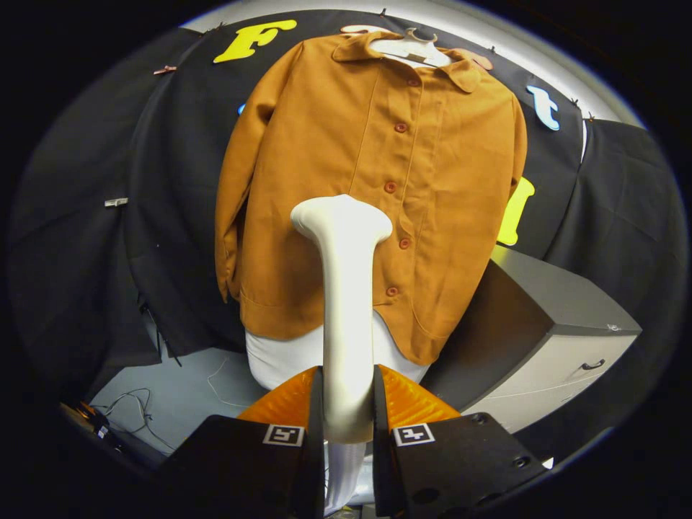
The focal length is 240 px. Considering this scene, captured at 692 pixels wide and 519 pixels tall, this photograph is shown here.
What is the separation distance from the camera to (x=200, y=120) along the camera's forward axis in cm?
53.2

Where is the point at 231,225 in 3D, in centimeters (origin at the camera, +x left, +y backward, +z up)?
(17.4, -32.8, 6.0)

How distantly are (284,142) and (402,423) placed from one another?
337 mm

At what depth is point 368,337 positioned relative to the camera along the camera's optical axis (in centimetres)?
12.4

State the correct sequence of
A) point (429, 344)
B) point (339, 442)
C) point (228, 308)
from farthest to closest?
point (228, 308)
point (429, 344)
point (339, 442)

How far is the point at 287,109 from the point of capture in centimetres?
25.3

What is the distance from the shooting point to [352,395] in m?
0.103

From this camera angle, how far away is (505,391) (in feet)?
0.732

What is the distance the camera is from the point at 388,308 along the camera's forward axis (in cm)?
34.4

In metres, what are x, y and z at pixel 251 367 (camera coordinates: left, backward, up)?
(0.193, -0.404, -0.250)

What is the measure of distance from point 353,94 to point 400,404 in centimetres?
36.9

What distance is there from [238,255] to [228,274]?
5.8 centimetres

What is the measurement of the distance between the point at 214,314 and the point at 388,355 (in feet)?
2.904

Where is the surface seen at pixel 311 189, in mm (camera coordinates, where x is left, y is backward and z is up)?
(45, -292, 104)

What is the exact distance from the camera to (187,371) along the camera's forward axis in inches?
43.29

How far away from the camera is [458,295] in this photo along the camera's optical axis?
335 millimetres

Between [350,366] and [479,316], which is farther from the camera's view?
[479,316]

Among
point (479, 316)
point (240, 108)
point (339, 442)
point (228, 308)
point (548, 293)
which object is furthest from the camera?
point (228, 308)

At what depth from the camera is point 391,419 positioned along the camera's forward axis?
0.075m

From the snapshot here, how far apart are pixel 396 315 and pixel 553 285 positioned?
27.8cm

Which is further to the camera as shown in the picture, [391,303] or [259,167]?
[391,303]

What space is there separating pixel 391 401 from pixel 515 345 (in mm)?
231
